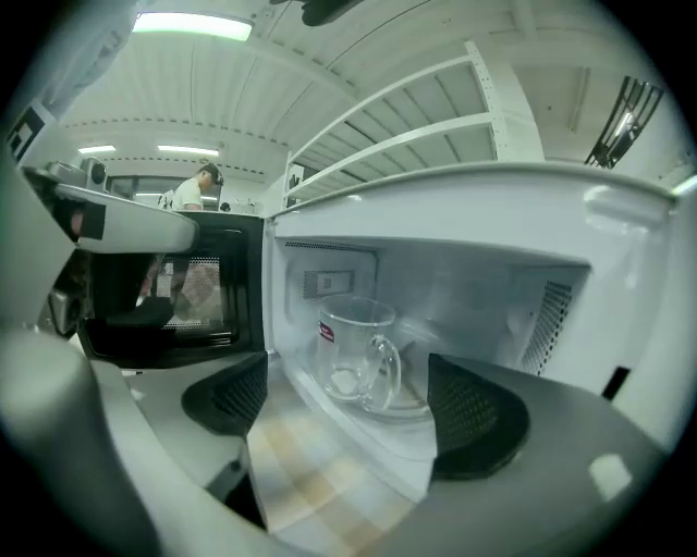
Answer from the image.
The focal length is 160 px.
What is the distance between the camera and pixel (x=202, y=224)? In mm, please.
around 166mm
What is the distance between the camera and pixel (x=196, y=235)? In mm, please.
around 89mm
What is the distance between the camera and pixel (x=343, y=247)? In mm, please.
around 306mm
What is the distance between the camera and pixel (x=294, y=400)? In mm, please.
around 195mm
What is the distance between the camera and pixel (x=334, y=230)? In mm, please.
around 114mm
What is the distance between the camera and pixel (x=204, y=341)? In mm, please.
around 199mm
